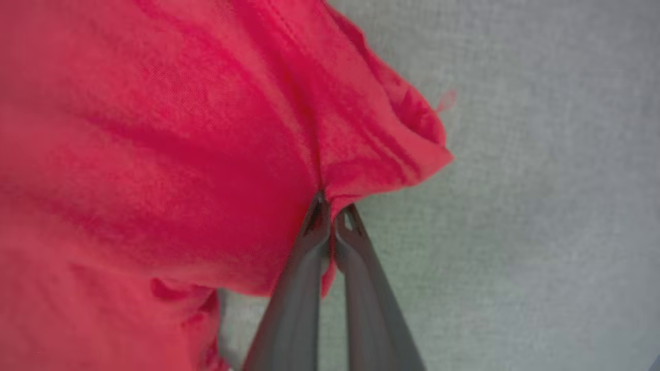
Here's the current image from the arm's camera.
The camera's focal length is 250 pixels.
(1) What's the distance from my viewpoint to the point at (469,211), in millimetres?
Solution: Somewhere near 120 millimetres.
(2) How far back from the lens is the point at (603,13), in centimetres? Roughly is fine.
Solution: Close to 11 centimetres.
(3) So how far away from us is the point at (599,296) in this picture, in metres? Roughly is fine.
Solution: Roughly 0.15 metres from the viewpoint.
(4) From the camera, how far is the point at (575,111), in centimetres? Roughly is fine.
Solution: I'd say 12 centimetres.
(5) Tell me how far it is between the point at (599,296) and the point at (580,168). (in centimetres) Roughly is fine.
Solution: Estimated: 9 centimetres.
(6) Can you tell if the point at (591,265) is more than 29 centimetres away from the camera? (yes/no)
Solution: No
